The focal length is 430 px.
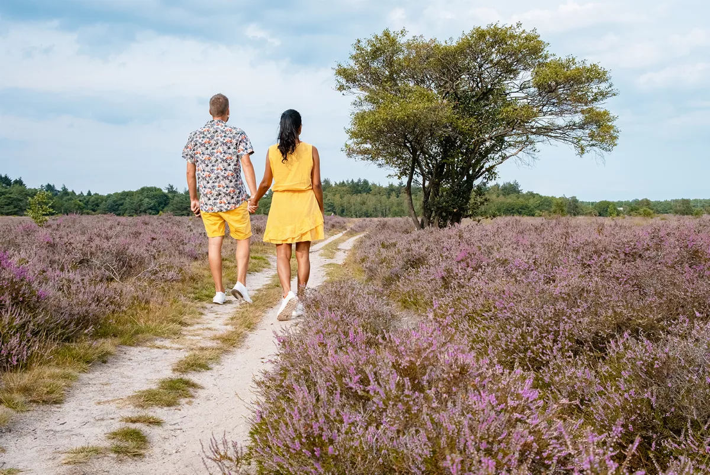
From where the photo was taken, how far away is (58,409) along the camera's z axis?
2.97 meters

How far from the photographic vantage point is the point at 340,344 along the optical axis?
312 cm

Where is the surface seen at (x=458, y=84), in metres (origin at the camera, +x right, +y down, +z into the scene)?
(4.32, -6.43, 17.83)

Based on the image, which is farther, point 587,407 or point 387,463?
point 587,407

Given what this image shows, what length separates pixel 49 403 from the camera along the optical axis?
3027mm

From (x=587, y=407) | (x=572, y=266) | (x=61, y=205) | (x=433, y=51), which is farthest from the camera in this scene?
(x=61, y=205)

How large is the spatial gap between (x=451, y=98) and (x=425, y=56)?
2012 millimetres

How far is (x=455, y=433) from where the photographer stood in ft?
5.70

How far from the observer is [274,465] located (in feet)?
6.52

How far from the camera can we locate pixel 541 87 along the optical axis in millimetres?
16594

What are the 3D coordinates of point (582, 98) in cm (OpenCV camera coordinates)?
(879, -536, 1645)

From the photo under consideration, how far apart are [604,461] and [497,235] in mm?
6332

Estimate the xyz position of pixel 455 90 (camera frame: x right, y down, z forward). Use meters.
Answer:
(4.25, -6.21, 17.92)

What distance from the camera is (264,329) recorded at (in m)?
5.32

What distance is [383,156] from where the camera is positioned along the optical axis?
17.7m

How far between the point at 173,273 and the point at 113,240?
2289 millimetres

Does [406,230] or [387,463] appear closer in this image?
[387,463]

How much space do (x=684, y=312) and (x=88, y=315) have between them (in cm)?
532

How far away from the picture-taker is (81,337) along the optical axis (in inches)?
163

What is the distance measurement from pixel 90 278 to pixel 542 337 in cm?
573

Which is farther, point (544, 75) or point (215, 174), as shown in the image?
point (544, 75)

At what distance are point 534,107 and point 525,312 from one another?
627 inches

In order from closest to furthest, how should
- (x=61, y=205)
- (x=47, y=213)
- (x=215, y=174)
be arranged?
(x=215, y=174), (x=47, y=213), (x=61, y=205)
